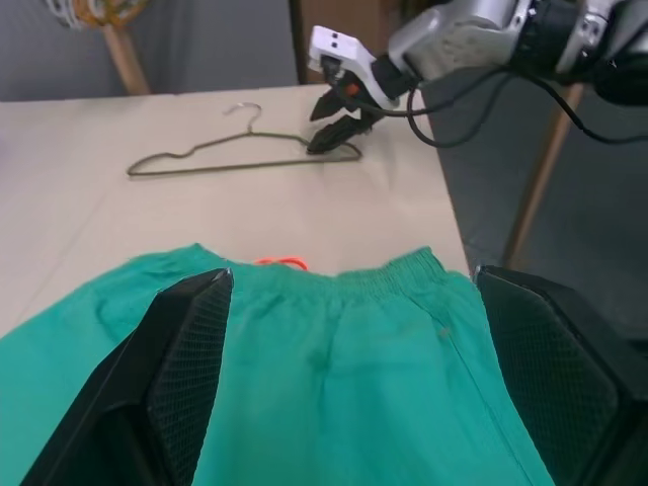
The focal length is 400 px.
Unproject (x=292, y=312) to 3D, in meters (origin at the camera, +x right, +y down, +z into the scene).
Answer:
(-0.023, 0.049, 0.291)

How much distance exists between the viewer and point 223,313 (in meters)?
0.097

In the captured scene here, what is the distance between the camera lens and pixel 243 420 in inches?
9.24

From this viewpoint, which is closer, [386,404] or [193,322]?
[193,322]

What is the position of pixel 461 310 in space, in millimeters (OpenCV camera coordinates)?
(97, 46, 283)

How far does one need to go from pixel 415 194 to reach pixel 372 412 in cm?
24.0

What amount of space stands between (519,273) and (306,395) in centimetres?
18.4

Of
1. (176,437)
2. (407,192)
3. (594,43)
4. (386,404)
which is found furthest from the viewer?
(407,192)

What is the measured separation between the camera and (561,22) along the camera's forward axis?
31.8 cm

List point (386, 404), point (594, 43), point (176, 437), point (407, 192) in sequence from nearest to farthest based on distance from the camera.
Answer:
point (176, 437)
point (386, 404)
point (594, 43)
point (407, 192)

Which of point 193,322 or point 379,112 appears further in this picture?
point 379,112

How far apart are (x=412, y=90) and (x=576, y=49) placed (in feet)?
0.485

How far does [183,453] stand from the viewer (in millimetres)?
69

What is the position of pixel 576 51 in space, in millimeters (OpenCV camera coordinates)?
(208, -160, 325)

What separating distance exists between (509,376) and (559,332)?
0.023 meters

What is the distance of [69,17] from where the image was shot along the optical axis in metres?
0.556

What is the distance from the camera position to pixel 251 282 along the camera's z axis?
0.313 m

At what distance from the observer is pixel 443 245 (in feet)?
1.175

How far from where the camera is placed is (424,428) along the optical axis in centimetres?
22.9

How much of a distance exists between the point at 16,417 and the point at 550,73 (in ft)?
1.588

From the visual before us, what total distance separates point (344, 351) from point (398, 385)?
4.1 centimetres

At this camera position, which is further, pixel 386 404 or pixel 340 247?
pixel 340 247

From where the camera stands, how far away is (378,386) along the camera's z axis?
24.8cm
